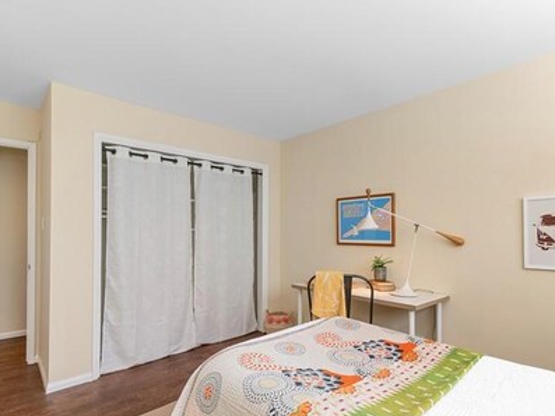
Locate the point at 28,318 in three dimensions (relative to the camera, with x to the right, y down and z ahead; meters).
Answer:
(-2.29, 1.03, 3.05)

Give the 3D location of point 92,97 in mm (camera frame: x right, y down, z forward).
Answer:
(-1509, -897, 2818)

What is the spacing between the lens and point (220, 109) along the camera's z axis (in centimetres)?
320

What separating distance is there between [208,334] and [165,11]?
2921 millimetres

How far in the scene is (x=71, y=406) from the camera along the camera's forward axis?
7.41ft

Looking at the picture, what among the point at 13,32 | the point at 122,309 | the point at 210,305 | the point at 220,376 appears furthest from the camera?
the point at 210,305

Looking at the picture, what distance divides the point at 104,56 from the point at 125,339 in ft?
7.41

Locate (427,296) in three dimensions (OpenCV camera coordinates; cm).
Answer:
(115, 69, 258)

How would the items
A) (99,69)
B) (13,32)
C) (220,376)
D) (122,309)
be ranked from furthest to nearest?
(122,309), (99,69), (13,32), (220,376)

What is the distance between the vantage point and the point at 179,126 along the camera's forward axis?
3357 mm

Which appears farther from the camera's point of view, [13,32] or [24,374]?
[24,374]

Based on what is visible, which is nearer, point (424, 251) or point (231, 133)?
point (424, 251)

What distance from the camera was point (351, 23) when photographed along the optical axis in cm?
194

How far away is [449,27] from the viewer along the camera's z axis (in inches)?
78.2

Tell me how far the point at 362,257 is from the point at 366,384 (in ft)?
7.02

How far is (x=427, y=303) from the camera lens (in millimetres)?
2368

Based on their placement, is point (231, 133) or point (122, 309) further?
point (231, 133)

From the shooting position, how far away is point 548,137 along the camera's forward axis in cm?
224

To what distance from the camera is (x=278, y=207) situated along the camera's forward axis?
4.17 meters

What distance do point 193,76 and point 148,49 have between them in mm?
401

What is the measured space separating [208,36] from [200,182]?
66.9 inches

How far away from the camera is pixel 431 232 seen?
278 cm

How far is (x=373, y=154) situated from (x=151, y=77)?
201 centimetres
